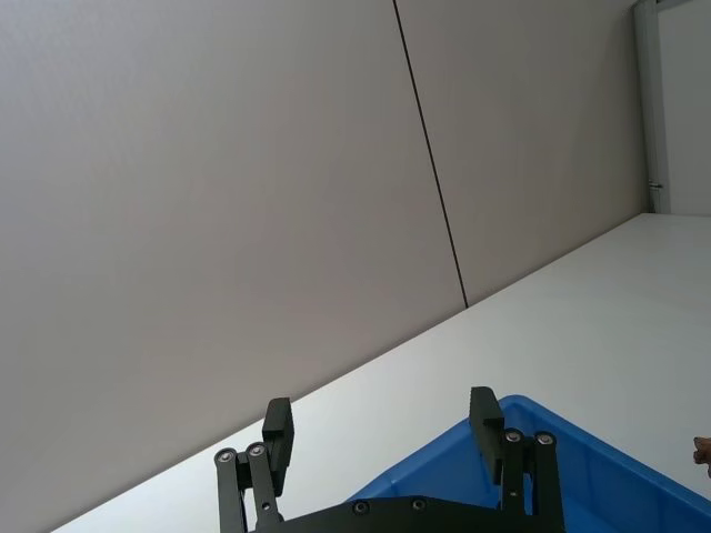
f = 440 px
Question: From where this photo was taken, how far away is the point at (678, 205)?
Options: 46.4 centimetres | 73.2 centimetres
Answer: 73.2 centimetres

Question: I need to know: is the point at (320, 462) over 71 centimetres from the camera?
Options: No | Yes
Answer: No

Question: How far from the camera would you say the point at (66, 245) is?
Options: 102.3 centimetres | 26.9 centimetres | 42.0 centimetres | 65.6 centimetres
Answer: 42.0 centimetres

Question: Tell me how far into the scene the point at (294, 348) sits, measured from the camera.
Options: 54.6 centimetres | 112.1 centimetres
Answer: 54.6 centimetres

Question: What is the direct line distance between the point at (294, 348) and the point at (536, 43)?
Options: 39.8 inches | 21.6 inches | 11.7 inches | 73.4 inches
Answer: 21.6 inches

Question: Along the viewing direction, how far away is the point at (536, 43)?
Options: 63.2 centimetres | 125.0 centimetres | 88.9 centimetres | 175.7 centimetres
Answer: 63.2 centimetres

